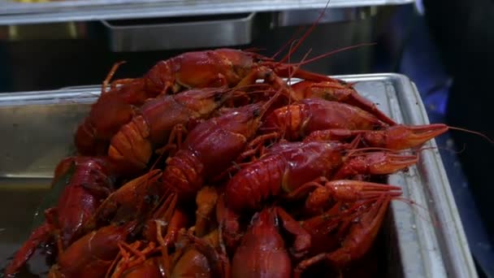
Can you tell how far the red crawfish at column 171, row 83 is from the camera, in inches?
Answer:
19.8 in
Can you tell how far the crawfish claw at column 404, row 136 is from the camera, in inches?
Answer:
17.9 in
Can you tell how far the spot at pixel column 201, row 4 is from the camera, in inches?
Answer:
25.7 in
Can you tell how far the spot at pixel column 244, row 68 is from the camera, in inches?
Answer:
19.7 in
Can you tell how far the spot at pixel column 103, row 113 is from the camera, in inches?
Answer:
20.2 in
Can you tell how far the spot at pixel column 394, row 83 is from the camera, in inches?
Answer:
21.2 in
